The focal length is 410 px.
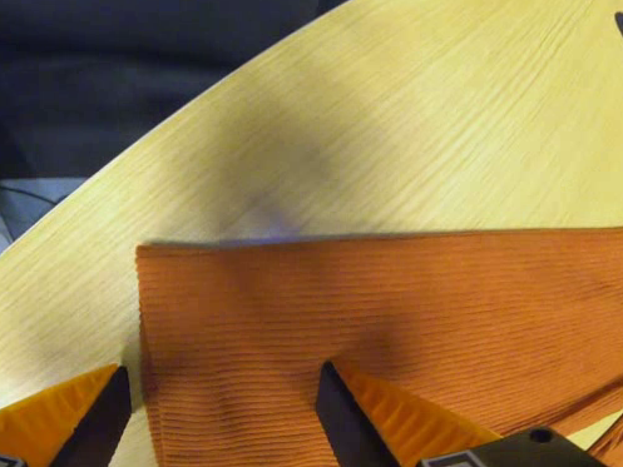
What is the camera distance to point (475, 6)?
0.613 feet

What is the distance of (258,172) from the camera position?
153 mm

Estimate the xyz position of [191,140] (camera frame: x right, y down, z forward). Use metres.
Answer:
(-0.046, -0.041, 0.147)

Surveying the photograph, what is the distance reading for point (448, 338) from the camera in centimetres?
16.7

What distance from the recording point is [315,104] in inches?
6.26

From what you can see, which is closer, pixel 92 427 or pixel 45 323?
pixel 92 427

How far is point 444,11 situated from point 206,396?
24.1 centimetres

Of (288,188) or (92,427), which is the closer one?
(92,427)

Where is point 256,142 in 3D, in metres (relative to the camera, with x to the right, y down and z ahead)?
(-0.021, -0.041, 0.153)

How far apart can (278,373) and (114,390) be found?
63mm

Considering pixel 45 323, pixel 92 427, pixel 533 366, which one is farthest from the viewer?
pixel 533 366

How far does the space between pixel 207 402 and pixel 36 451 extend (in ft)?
0.249

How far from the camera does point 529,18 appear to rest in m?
0.199

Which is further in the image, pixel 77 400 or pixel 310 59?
pixel 310 59

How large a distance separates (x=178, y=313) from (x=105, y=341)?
3.4cm

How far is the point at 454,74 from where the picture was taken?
17.7 centimetres

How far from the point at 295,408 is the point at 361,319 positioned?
0.049 meters

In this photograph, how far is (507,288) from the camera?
0.176 meters

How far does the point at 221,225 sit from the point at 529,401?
19.2 centimetres

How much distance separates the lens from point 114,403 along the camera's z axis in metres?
0.119

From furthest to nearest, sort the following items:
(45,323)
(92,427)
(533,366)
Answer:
1. (533,366)
2. (45,323)
3. (92,427)

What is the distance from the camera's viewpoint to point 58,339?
13.2cm

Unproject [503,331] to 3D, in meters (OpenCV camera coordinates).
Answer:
(0.095, 0.054, 0.175)
